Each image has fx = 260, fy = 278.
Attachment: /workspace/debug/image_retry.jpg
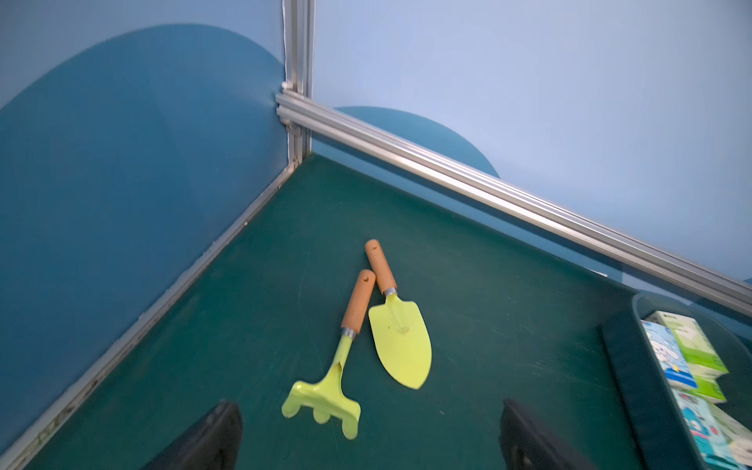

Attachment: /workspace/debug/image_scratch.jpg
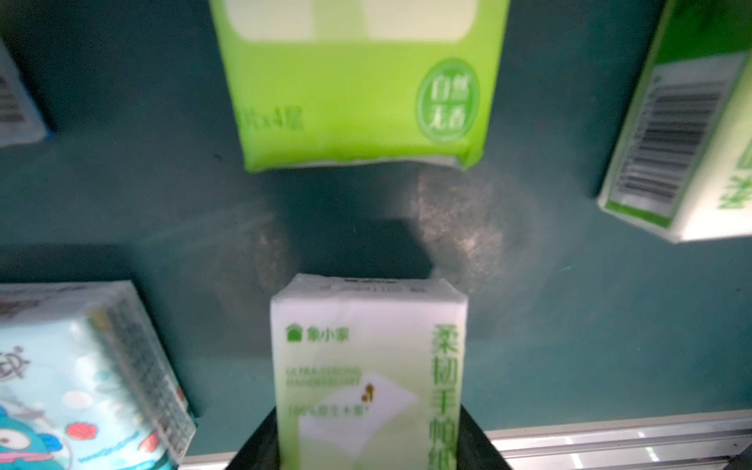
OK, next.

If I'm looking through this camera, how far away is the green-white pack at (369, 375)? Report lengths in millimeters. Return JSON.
{"result_mm": 67}

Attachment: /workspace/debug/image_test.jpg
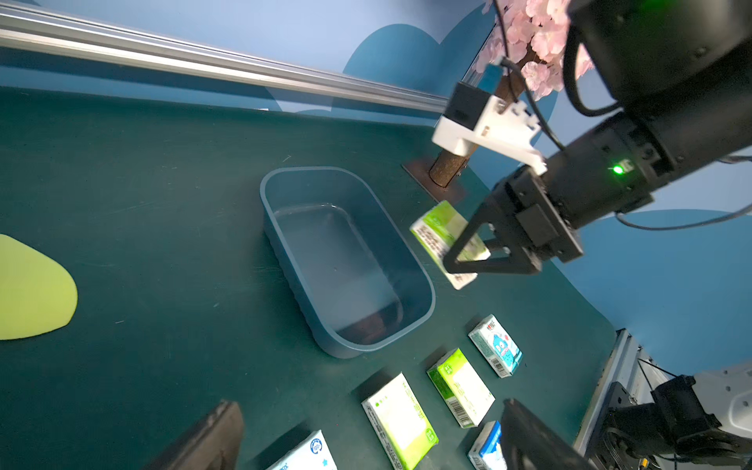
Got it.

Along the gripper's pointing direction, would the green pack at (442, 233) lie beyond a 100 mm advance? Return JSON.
{"result": true}

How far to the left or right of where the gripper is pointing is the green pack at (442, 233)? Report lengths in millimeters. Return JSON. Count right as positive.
{"right_mm": 63}

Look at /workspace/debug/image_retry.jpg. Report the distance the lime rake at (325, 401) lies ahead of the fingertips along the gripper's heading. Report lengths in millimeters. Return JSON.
{"result_mm": 104}

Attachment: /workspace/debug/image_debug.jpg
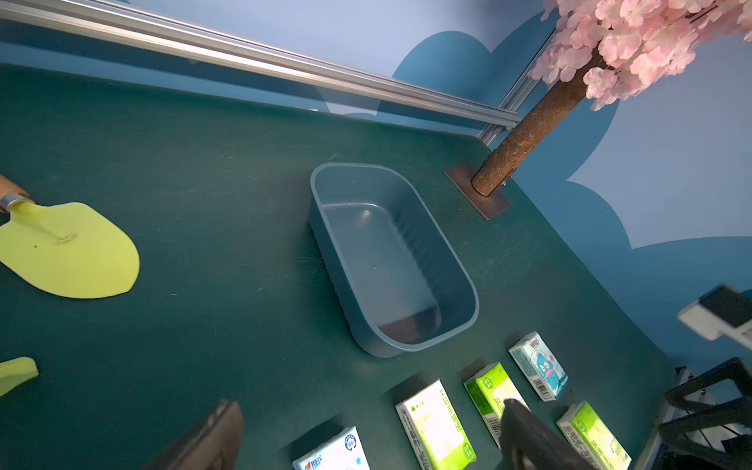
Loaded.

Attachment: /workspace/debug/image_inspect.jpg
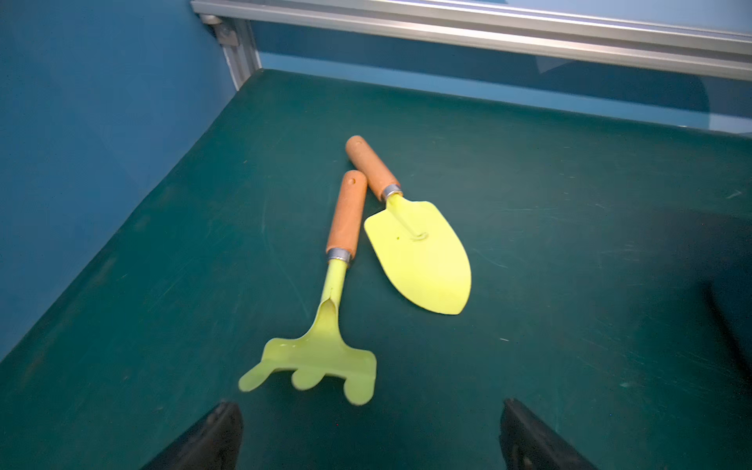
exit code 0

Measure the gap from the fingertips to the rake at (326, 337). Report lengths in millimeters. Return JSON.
{"result_mm": 75}

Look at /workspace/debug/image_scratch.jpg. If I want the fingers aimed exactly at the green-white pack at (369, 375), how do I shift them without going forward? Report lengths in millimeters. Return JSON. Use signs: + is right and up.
{"right_mm": -1, "up_mm": 32}

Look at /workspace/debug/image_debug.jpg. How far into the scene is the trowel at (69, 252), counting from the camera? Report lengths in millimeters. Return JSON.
{"result_mm": 220}

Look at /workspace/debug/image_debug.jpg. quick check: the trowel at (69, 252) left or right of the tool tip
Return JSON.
{"result": "left"}

